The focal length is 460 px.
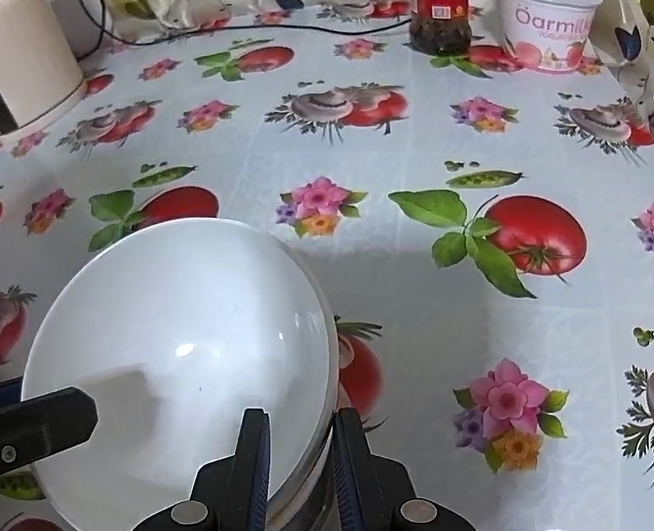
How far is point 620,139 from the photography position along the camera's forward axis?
0.32 metres

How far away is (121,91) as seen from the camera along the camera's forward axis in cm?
48.8

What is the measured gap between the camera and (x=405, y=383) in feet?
0.72

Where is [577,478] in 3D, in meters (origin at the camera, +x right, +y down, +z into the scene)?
(0.118, 0.095, 0.175)

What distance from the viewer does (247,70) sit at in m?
0.46

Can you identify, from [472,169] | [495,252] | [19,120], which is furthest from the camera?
[19,120]

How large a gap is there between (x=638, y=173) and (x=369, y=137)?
0.704ft

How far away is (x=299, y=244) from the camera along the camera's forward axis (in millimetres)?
286

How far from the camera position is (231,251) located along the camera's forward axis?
0.535 ft

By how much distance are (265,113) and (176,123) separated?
0.285ft

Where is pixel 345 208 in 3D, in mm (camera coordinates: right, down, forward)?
(12, -37, 301)

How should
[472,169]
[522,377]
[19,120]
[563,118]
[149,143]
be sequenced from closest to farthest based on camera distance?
[522,377] < [472,169] < [563,118] < [149,143] < [19,120]

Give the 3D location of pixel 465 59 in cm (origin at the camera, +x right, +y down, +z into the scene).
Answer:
(14.3, -21.0, 42.4)

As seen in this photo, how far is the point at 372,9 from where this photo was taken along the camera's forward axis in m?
0.53

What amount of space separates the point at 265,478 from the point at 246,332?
0.08 metres

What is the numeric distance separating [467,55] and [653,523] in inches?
17.08

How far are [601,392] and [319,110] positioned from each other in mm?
305

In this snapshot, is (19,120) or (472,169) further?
(19,120)

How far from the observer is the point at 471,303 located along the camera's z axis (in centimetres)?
24.3

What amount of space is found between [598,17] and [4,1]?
0.67 metres

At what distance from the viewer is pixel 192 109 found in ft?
1.37

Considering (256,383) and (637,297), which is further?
(637,297)

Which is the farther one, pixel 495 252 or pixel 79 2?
pixel 79 2
